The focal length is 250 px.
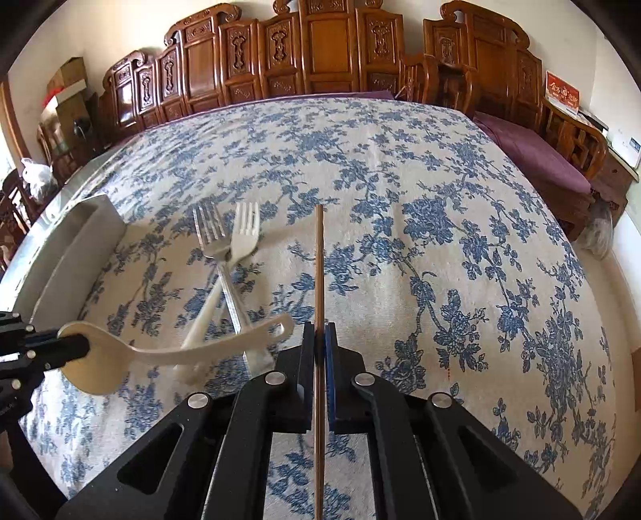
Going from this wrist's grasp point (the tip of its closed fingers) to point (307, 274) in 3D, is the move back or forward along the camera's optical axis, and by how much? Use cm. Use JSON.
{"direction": "forward", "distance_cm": 4.9}

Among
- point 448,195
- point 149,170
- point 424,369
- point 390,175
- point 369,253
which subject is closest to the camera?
point 424,369

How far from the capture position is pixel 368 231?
0.20 m

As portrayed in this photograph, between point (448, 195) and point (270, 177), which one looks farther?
point (270, 177)

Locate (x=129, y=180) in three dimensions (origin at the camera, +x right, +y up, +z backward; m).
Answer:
(-0.361, 0.171, -0.343)

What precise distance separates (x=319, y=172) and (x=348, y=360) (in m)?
0.23

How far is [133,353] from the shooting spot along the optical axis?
118mm

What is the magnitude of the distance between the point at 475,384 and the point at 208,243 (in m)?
0.23

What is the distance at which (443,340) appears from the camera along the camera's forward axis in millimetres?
138

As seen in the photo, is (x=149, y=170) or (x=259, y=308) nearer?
(x=259, y=308)

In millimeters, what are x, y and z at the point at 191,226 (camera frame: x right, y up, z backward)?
(-131, 45, -227)

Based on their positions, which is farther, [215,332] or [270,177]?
[270,177]

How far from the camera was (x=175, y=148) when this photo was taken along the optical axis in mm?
394

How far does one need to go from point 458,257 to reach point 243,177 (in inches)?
9.73

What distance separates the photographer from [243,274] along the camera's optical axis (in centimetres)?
18.3

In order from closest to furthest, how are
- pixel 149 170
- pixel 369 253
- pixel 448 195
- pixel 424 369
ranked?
pixel 424 369 → pixel 369 253 → pixel 448 195 → pixel 149 170

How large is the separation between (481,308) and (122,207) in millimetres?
459

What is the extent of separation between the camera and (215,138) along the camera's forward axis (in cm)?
38.7

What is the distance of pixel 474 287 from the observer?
0.520 ft

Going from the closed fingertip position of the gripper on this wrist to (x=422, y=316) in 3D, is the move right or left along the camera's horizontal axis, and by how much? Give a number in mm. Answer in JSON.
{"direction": "right", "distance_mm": 67}

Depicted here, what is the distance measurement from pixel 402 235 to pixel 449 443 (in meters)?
0.17

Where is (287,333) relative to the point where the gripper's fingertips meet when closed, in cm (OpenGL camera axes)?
(-1.9, -0.1, -1.1)

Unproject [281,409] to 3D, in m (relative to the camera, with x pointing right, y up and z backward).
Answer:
(-0.012, -0.045, -0.070)

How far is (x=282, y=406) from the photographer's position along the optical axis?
2.79 inches

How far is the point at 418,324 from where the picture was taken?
147mm

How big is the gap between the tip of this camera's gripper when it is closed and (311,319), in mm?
28

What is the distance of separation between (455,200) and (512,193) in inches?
4.27
